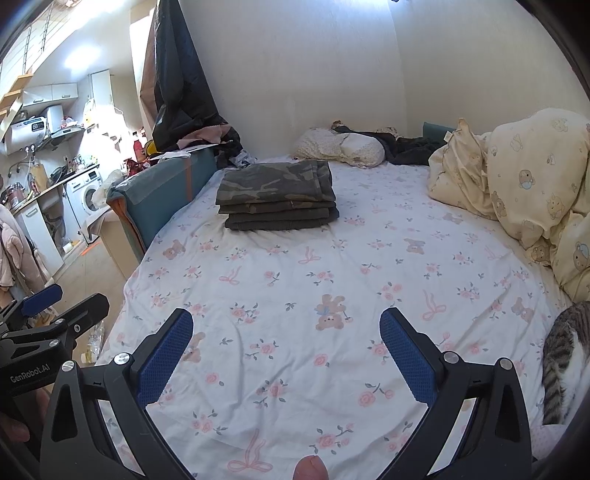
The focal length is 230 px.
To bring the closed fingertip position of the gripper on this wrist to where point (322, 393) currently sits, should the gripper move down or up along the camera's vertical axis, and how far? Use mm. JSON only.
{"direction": "down", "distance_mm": 148}

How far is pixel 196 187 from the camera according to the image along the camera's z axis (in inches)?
38.24

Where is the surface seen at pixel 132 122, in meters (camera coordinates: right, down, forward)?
(-2.168, -1.736, 2.319)

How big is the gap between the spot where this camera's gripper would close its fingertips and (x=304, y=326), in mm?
231

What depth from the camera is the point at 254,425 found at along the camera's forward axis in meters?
0.207

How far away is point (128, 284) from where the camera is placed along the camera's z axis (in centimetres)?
45.4

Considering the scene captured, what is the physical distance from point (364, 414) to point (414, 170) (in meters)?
1.071

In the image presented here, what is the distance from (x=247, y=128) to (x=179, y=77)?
27.17 inches

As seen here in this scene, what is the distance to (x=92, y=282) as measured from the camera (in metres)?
1.281

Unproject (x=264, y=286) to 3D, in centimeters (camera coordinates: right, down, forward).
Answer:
(-4.2, 7.8, 43.2)

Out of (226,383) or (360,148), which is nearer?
(226,383)

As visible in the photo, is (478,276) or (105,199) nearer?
(478,276)

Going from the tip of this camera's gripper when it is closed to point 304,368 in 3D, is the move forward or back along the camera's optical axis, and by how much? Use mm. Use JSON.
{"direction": "forward", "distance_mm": 147}

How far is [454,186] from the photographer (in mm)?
550

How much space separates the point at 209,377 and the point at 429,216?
0.644 m

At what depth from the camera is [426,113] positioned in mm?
1191

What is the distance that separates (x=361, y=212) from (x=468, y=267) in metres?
0.335

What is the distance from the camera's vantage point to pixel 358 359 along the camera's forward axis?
10.76 inches

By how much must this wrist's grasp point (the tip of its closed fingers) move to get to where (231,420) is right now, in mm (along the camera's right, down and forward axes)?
(-69, 177, 83)

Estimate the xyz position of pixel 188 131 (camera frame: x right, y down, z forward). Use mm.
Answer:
(-515, -601, 1012)

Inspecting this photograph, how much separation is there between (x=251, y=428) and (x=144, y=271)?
1.511 ft

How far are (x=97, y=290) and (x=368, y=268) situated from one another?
1721 mm

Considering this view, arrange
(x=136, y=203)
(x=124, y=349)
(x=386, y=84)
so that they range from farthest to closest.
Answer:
(x=386, y=84) > (x=136, y=203) > (x=124, y=349)

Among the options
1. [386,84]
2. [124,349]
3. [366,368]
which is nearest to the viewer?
[366,368]

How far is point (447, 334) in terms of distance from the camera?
0.262 metres

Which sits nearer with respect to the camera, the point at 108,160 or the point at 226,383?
the point at 226,383

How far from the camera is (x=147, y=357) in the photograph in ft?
0.222
